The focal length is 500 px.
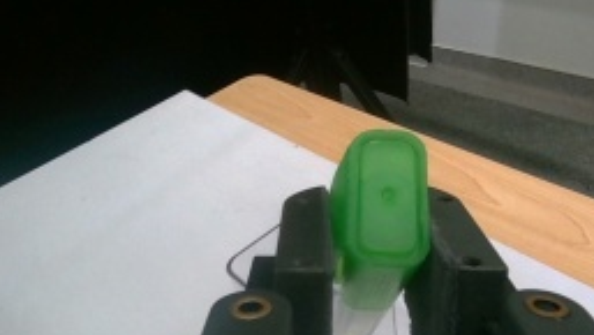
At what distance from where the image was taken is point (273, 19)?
1309 millimetres

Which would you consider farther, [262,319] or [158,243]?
[158,243]

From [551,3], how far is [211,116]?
1.402 metres

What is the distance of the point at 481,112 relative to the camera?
1.649m

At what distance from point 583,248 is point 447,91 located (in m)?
1.533

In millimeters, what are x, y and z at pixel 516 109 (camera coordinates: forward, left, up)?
(1621, -719, 189)

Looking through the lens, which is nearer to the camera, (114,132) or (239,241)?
(239,241)

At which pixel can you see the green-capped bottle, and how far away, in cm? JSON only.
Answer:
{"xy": [380, 211], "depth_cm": 8.7}

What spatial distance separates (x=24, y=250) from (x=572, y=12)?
1607 millimetres

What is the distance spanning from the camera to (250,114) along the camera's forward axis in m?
0.571

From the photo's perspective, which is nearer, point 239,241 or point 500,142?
point 239,241

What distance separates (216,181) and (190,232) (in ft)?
0.209

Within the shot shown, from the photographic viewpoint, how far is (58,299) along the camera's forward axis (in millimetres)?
365

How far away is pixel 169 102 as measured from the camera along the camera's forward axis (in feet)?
1.908

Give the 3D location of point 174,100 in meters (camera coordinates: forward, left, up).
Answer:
(0.584, 0.138, 0.075)

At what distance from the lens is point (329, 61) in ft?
5.070

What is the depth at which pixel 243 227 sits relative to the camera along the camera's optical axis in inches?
15.34

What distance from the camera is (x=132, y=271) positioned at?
1.226 ft
